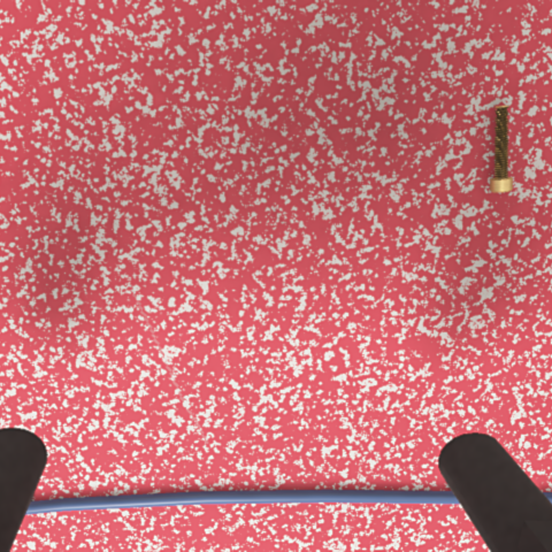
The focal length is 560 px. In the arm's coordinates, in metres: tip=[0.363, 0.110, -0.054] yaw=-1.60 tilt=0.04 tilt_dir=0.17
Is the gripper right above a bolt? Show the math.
Bolt: at (501, 153)
Where the gripper would land: (235, 387)
Error right in the picture ≈ 0.057 m
Error up in the picture ≈ 0.061 m
Picture right, in the arm's axes = (cos(yaw), sin(yaw)) = (cos(-1.60), sin(-1.60)) = (-0.029, -1.000)
Picture up, in the arm's axes = (-sin(yaw), cos(yaw)) = (1.000, -0.029)
Move = error right × picture right + error up × picture up = 0.057 × (-0.029, -1.000) + 0.061 × (1.000, -0.029) = (0.059, -0.059) m
Goal = tip + move = (0.363, 0.110) + (0.059, -0.059) = (0.422, 0.051) m
Length of the move = √(0.059² + (-0.059)²) = 0.083 m
Lined up (within 0.02 m)? 0.083 ≥ 0.02, so no
